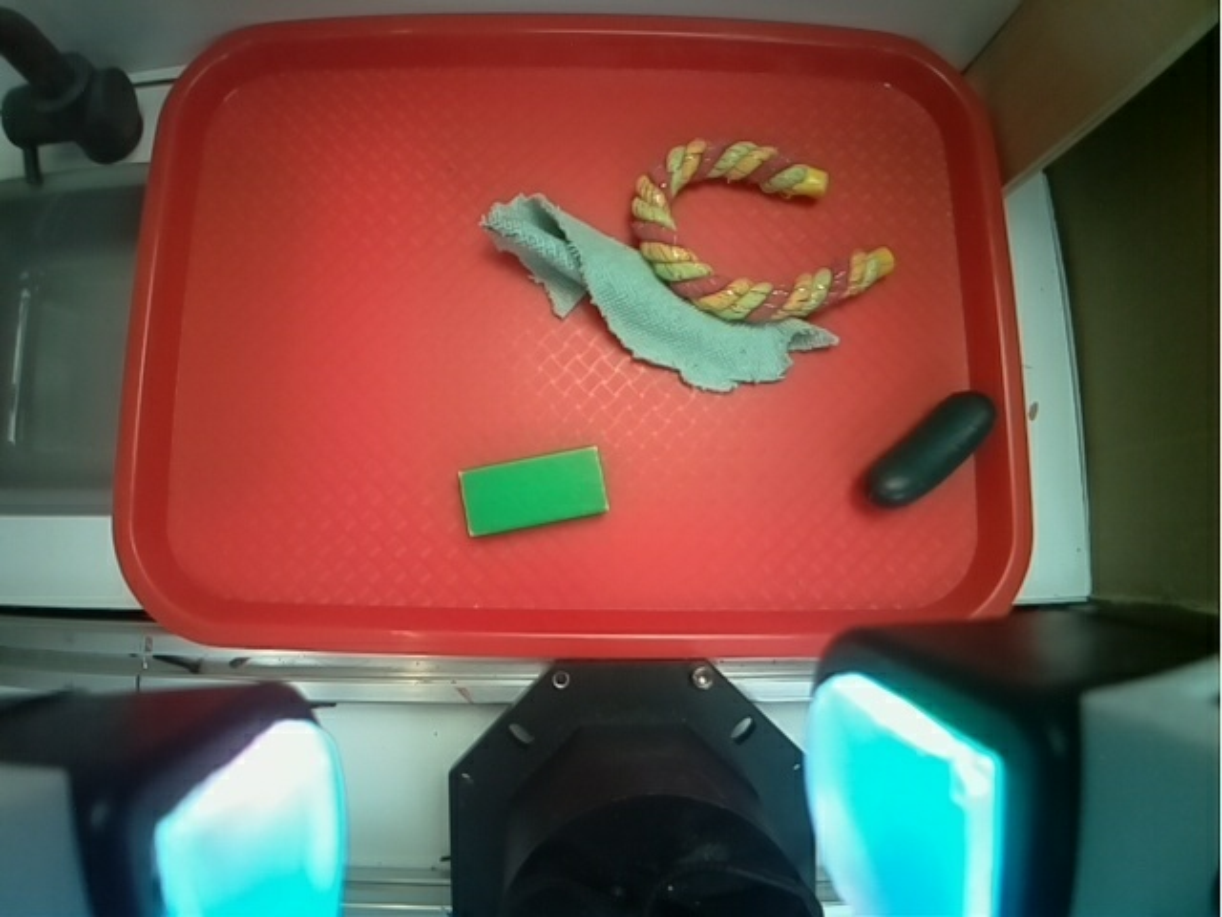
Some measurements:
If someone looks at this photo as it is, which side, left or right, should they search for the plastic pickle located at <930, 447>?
right
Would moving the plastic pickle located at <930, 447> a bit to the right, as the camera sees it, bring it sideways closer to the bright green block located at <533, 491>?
no
